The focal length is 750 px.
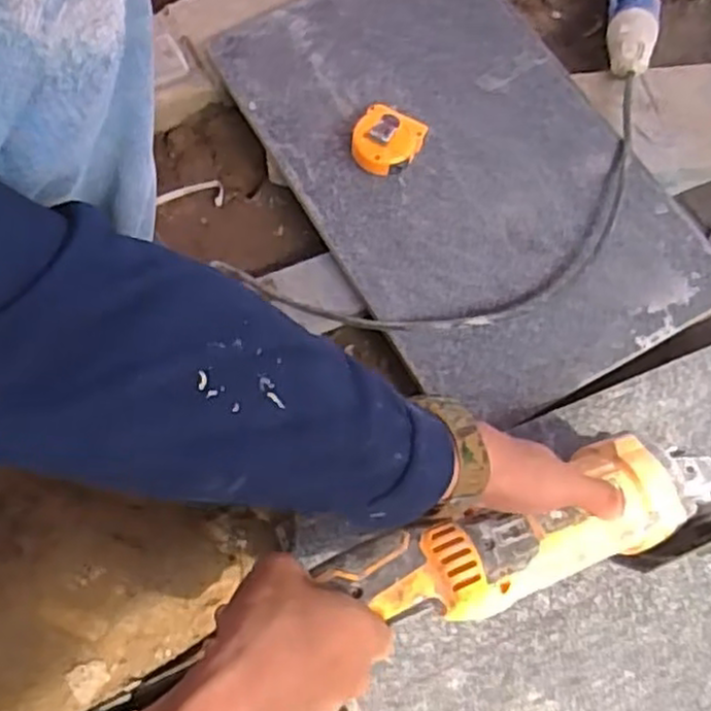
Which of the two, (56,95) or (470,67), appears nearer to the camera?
(56,95)

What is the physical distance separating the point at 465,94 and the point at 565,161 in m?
0.114

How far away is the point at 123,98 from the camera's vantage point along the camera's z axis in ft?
1.092

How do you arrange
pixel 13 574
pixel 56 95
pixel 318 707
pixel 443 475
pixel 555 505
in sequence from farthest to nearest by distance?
pixel 13 574
pixel 555 505
pixel 443 475
pixel 318 707
pixel 56 95

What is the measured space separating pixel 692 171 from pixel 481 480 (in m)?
0.466

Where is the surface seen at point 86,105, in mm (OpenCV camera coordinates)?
(-96, -89, 261)

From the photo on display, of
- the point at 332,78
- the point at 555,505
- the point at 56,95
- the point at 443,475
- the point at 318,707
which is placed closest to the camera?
the point at 56,95

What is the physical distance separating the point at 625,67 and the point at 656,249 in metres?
0.208

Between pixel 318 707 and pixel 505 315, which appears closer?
pixel 318 707

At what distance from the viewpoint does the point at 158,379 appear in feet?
0.867

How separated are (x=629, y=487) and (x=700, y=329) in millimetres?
273

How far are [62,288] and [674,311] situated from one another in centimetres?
56.2

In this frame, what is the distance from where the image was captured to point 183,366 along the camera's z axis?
272 mm

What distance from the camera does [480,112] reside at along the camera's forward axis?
2.354ft

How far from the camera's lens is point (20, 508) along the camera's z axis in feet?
1.954

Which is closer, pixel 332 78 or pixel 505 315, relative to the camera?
pixel 505 315

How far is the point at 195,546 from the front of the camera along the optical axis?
578mm

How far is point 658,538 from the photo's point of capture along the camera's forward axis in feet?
1.661

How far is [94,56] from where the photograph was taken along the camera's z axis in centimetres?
24.5

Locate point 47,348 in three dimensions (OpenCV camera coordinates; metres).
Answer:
(-0.093, -0.002, 0.221)

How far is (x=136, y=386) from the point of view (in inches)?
10.15

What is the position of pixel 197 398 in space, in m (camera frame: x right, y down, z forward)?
(-0.061, 0.016, 0.284)

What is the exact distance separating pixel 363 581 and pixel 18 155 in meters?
0.285
